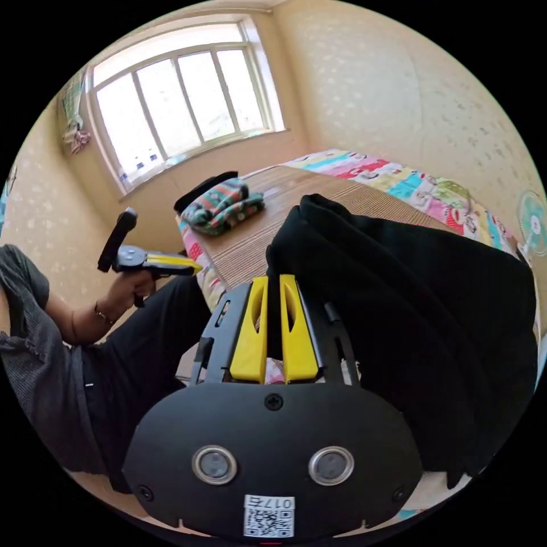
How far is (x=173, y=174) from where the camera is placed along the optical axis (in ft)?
3.546

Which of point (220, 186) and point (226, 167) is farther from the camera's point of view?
point (226, 167)

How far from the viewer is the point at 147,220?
116.8 cm

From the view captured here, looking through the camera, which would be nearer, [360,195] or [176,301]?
[176,301]

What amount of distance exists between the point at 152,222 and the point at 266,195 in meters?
1.219

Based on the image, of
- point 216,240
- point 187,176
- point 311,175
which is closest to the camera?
point 216,240

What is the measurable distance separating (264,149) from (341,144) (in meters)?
0.790

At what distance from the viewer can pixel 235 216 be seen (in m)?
0.569

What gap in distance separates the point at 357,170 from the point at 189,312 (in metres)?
1.186

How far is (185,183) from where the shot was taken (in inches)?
46.49

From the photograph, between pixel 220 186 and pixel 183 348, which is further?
pixel 220 186

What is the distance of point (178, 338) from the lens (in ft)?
1.287

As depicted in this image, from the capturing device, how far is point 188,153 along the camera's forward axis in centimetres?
107.9

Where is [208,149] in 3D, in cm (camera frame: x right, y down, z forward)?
(-59.9, -121.0, 110.6)

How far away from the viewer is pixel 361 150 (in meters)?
1.047

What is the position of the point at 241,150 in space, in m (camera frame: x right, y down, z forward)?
(-0.313, -1.263, 1.240)

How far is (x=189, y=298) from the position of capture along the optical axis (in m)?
0.438

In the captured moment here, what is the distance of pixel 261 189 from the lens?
2.603 feet

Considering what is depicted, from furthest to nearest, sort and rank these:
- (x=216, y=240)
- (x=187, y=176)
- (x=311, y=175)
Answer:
(x=187, y=176)
(x=311, y=175)
(x=216, y=240)

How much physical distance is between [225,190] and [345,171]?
0.734 m

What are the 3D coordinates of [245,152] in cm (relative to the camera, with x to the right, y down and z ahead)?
(-27.7, -125.4, 127.0)

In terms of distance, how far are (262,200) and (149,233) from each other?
4.370 ft

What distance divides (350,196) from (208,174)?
130.6 centimetres
